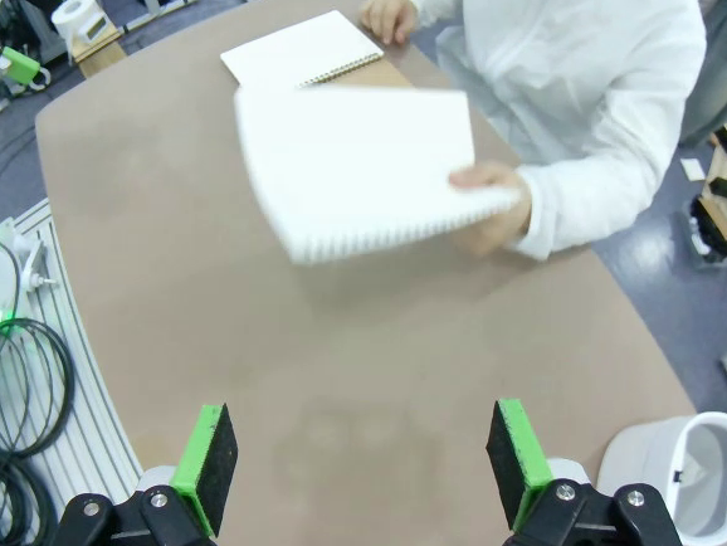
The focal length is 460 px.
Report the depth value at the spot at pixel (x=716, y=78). About 51.8 in from the camera.
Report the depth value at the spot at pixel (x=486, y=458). About 17.5 in from the camera.
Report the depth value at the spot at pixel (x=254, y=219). About 21.1 in from the camera.
